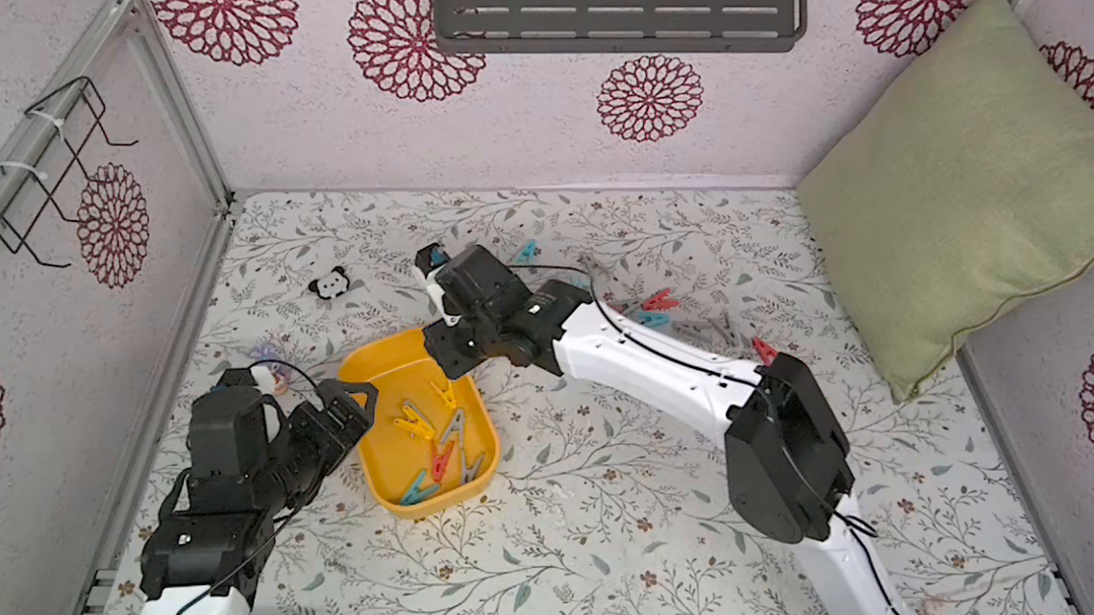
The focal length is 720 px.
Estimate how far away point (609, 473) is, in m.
0.925
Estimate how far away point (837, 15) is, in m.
1.046
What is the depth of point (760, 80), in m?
1.130
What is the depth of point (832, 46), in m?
1.085
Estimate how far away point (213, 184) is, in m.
1.230
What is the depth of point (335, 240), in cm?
117.8
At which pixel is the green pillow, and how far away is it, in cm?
(985, 176), 86.5 cm
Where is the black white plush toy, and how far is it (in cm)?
(328, 285), 109.0 cm
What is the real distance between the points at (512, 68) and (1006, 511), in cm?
89.7
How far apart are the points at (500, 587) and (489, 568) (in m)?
0.025
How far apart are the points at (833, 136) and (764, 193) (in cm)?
14.6
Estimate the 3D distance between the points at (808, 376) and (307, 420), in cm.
45.7
